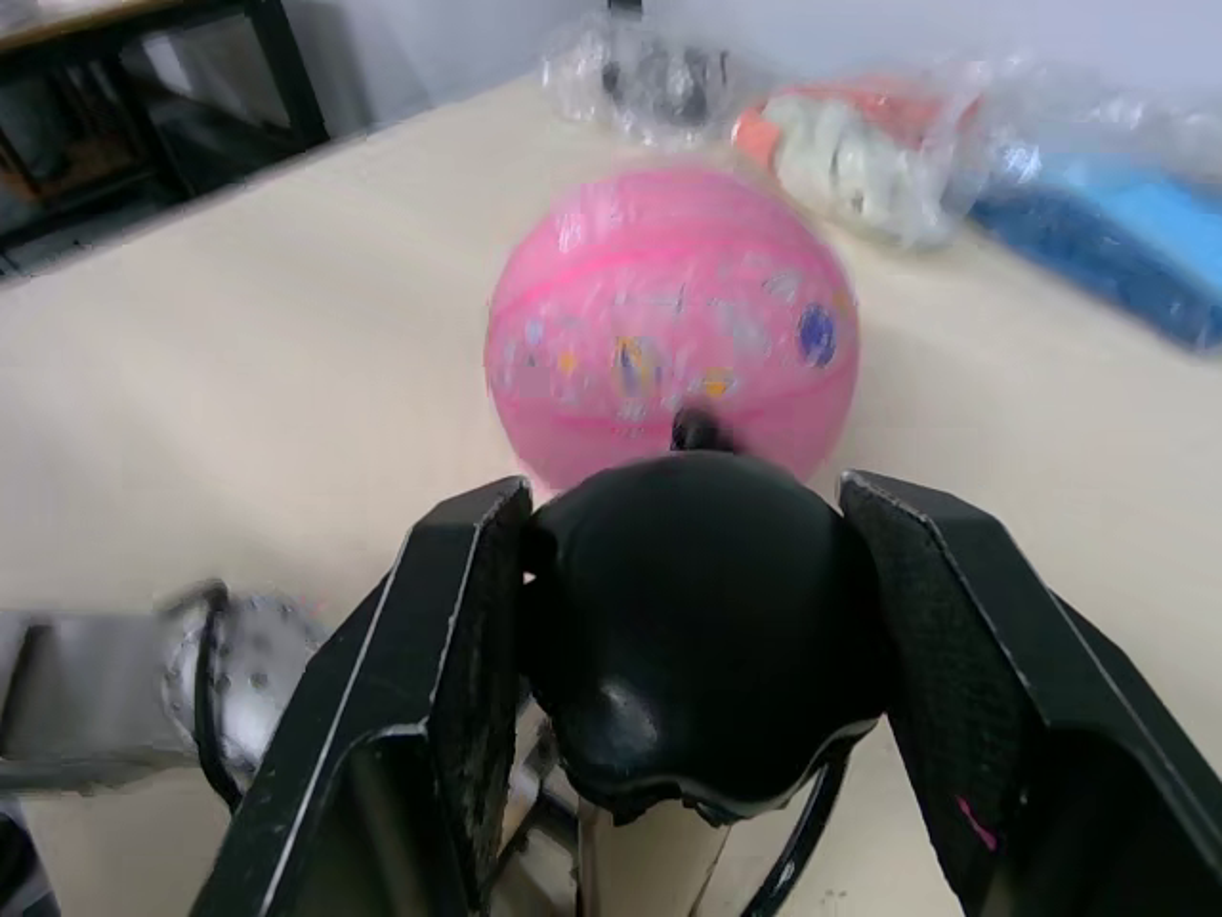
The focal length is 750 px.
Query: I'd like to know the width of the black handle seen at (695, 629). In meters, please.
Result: 0.040 meters.
